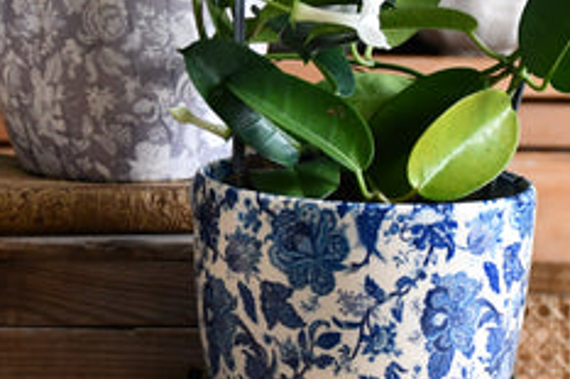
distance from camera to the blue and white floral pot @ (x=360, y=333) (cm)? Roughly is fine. 105 cm
